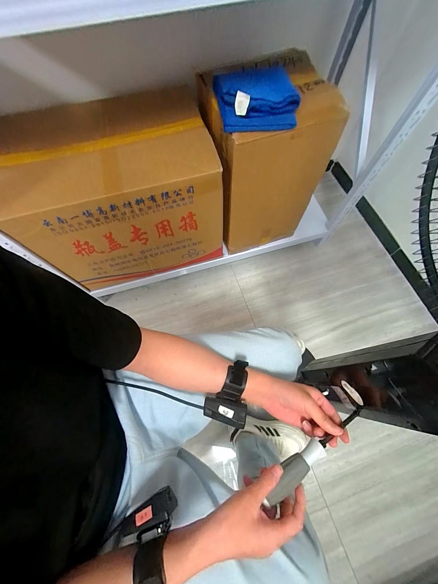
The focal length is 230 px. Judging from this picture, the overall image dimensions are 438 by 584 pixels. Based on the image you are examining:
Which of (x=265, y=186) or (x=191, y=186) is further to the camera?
(x=265, y=186)

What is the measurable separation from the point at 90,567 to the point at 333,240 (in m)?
1.384

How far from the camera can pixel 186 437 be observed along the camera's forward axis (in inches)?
17.34

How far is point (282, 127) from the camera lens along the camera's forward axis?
21.01 inches

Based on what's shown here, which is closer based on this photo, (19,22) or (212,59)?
(19,22)

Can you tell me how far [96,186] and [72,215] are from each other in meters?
0.098

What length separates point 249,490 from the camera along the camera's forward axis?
0.964 feet

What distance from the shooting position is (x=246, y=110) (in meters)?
0.504

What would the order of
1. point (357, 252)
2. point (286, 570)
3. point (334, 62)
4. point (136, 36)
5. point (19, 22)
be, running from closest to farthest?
point (19, 22), point (286, 570), point (136, 36), point (334, 62), point (357, 252)

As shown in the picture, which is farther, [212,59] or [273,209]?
[273,209]

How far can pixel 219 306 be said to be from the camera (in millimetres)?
1072

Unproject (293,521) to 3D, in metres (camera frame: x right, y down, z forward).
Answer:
(0.094, 0.287, 0.285)

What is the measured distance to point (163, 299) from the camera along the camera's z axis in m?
1.093

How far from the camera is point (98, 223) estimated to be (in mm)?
631

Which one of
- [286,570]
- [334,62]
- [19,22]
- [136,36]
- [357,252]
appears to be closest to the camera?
[19,22]

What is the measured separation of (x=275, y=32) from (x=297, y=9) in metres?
0.054

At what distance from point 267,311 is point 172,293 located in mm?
462

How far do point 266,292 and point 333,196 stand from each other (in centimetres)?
73.6

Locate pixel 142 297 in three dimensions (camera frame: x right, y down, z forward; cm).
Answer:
(-36.6, 2.7, 108.8)

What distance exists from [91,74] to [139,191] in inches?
18.24

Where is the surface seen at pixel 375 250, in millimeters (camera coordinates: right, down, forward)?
(823, -219, 1199)

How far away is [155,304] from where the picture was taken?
1076 millimetres

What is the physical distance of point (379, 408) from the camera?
0.321 meters
